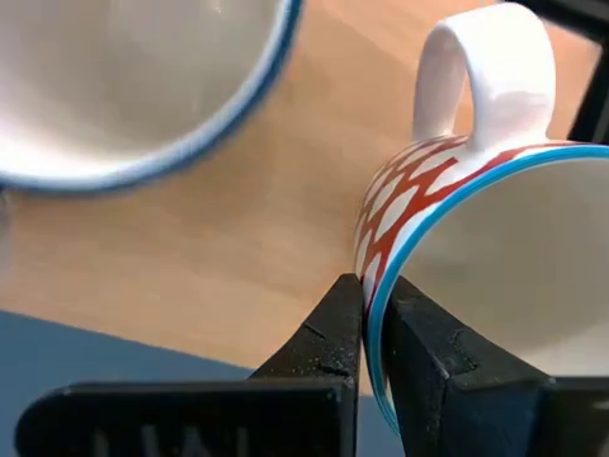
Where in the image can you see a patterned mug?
(533, 241)

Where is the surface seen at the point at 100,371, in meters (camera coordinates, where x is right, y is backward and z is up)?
(-0.123, -0.260, -0.087)

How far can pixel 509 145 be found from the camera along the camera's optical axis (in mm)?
93

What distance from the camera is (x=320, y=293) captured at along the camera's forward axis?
0.211 meters

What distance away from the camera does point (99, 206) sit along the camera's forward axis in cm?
19.7

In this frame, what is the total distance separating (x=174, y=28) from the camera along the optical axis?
182 millimetres

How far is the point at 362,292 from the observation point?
0.093 meters

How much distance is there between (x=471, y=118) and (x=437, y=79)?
0.268ft

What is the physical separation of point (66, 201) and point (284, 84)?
113 mm

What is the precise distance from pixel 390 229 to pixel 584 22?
0.203 meters

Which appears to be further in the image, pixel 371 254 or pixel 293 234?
pixel 293 234

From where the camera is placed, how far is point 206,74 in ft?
0.609

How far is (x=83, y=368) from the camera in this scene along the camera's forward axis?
26.0 centimetres

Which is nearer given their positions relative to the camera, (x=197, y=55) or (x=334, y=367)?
(x=334, y=367)

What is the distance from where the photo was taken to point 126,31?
182 millimetres

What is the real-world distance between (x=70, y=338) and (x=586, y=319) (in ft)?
0.877

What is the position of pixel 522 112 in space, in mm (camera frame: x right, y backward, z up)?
(50, -90, 27)

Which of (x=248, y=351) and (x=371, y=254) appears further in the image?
(x=248, y=351)
